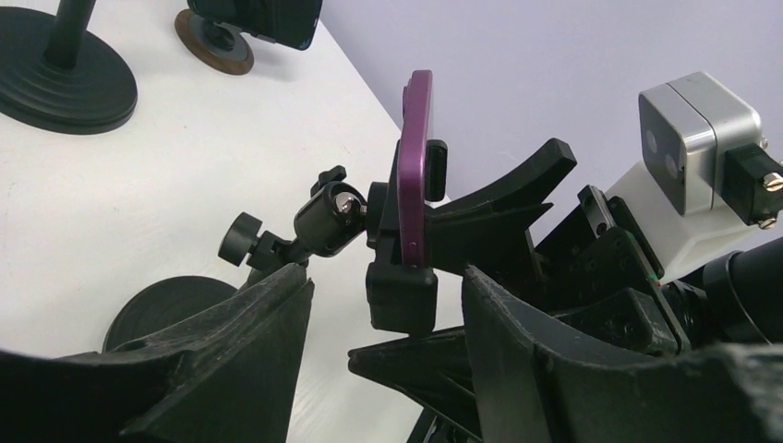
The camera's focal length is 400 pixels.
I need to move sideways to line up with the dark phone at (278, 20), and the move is 135mm to the left.
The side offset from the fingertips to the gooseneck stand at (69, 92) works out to 252mm to the left.
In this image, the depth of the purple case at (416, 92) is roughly 139mm.
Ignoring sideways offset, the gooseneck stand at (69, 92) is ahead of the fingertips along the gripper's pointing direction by 191mm.
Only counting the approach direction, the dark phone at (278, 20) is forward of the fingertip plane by 385mm.
